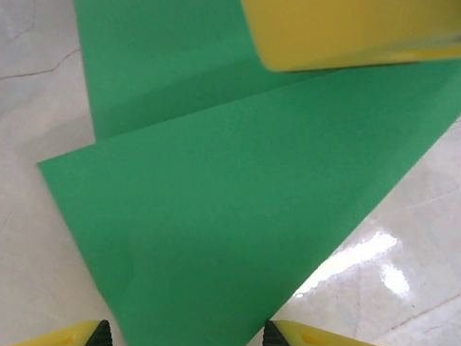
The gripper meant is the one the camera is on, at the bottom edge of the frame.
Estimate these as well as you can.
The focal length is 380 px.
Work out where to send the fingers, relative to themselves, to reach the green paper near (202, 215). right: 0.5 cm, then up: 2.3 cm, then forward: 2.3 cm
